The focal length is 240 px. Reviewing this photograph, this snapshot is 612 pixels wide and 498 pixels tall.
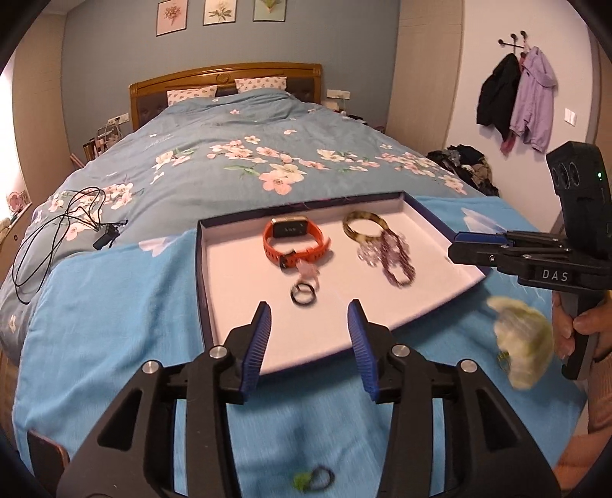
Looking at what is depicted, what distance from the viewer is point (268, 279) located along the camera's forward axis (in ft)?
0.752

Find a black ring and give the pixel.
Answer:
[303, 295]

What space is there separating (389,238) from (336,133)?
3.212 feet

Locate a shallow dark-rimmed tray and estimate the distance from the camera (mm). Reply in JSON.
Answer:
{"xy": [201, 276], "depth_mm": 197}

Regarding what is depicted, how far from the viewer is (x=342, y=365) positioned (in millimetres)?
166

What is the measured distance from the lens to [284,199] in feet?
1.562

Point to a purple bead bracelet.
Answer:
[397, 256]

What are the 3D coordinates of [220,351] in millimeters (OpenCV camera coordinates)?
(-32, 38, 75)

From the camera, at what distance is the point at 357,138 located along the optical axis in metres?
1.021

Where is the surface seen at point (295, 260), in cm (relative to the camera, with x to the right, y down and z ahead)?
(-1.3, 1.4, 23.5)

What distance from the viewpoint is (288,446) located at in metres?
0.114

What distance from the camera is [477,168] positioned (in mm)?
1301

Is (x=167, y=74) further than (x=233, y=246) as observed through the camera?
Yes

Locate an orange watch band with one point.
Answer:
(292, 239)

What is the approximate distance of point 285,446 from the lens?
0.377ft

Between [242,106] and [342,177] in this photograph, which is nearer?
[342,177]

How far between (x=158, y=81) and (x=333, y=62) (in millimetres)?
1667

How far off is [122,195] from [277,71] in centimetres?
180.9

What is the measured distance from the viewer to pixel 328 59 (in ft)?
5.748

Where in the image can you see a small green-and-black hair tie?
[314,478]

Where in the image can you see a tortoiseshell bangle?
(363, 227)

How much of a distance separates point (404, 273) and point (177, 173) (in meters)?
0.550

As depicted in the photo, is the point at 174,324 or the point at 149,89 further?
the point at 149,89
